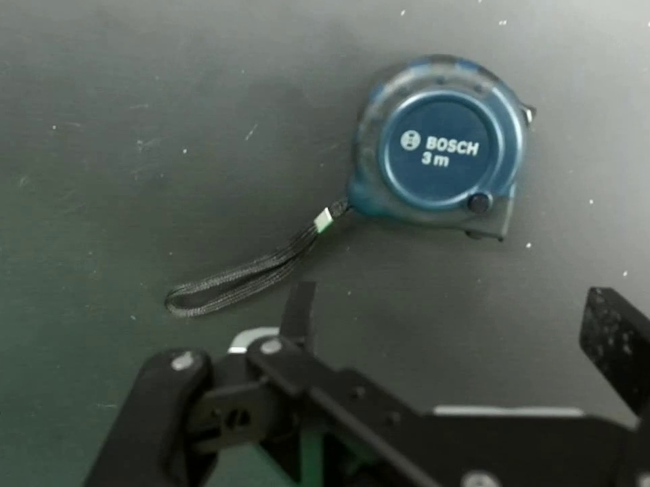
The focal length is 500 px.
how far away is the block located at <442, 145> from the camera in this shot ~16.7 centimetres
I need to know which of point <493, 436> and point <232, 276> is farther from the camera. Point <232, 276>
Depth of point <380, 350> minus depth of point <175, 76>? ~3.6 centimetres
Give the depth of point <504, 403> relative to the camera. ~24.3 centimetres
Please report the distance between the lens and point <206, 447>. ~11.4 centimetres
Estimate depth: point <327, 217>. ~21.7 centimetres
